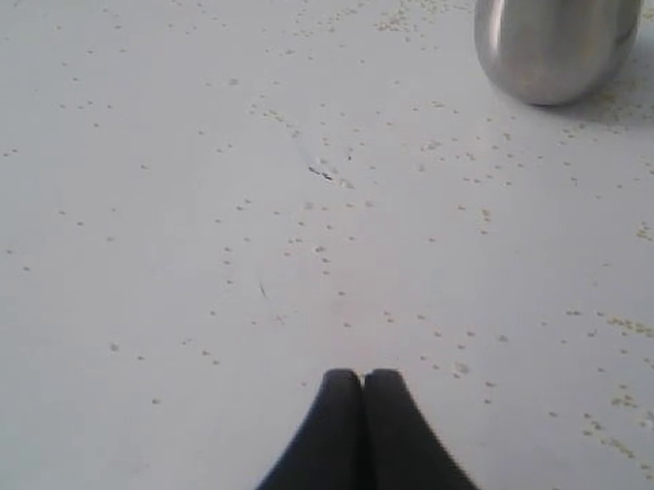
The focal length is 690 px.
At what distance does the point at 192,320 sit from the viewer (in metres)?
0.272

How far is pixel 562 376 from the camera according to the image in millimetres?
243

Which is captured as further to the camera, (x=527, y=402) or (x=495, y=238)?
(x=495, y=238)

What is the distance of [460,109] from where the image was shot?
34.1cm

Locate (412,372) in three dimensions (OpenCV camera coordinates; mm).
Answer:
(31, 46, 249)

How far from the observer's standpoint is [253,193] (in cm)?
31.5

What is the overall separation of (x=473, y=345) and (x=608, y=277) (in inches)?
2.49

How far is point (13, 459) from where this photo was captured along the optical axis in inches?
9.52

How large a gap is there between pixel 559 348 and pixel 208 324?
13.3 centimetres

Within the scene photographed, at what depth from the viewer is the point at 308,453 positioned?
0.290 feet

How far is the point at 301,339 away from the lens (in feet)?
0.858

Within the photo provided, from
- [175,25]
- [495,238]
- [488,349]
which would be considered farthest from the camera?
[175,25]

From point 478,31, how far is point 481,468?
0.202m

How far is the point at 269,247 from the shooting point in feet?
0.961

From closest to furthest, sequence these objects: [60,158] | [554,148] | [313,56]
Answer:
[554,148] < [60,158] < [313,56]

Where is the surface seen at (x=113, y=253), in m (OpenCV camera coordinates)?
(-0.091, 0.004, 0.298)

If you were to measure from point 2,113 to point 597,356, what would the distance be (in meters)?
0.312

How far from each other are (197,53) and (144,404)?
0.216 metres

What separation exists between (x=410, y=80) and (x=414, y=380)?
176 millimetres

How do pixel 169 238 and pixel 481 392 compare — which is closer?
pixel 481 392

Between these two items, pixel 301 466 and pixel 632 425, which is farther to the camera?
pixel 632 425

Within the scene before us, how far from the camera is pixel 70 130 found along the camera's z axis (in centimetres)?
35.4

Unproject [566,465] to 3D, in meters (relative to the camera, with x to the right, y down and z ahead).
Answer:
(0.078, 0.071, 0.222)
